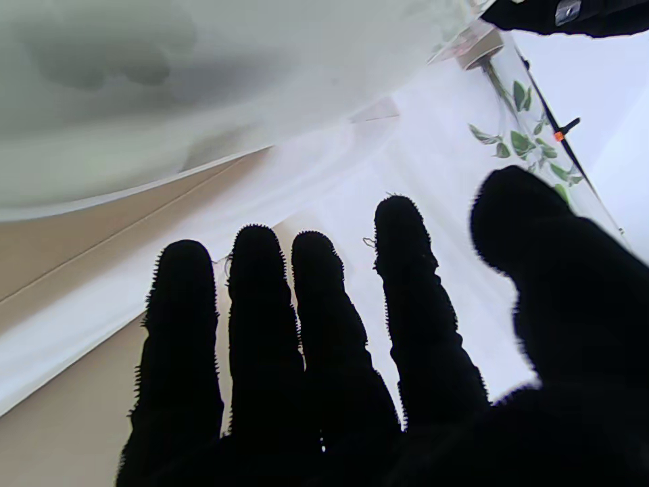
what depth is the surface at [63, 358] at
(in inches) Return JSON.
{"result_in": 14.1}
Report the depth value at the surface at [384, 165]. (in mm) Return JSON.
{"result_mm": 673}
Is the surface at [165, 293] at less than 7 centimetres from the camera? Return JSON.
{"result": false}
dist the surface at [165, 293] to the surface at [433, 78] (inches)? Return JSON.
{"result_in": 33.9}
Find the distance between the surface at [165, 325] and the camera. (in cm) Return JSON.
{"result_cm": 9.9}
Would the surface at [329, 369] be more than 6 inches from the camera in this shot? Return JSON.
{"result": false}
